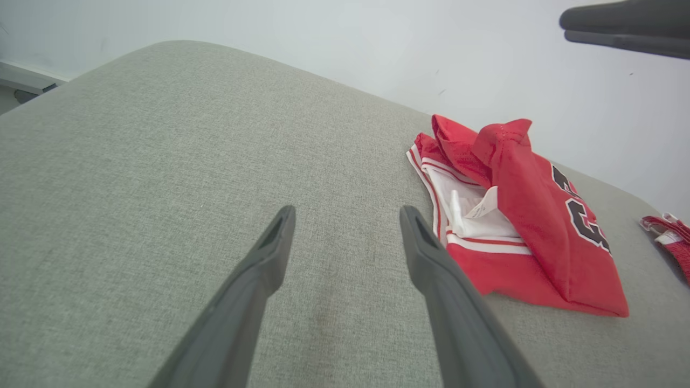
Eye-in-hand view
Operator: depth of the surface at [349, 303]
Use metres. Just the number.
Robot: 0.164
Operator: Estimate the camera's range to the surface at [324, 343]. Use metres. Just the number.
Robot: 0.147
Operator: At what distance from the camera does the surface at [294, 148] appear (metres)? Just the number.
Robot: 0.243
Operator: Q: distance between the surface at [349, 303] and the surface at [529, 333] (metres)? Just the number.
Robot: 0.138
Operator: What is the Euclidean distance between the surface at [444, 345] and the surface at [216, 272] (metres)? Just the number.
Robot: 0.135
